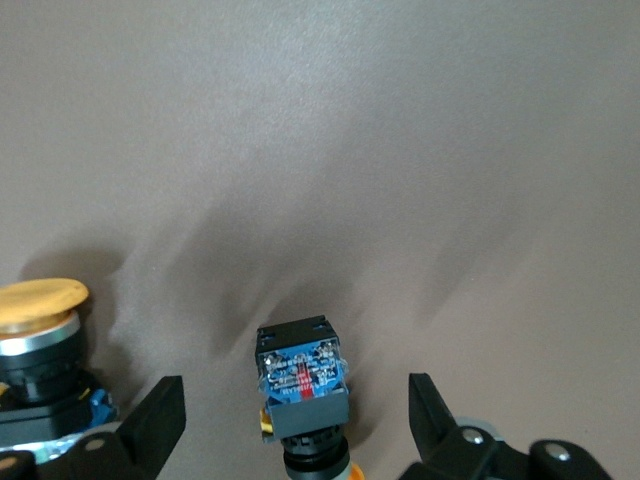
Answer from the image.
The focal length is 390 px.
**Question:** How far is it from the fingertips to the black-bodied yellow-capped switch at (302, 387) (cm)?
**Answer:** Roughly 1.0 cm.

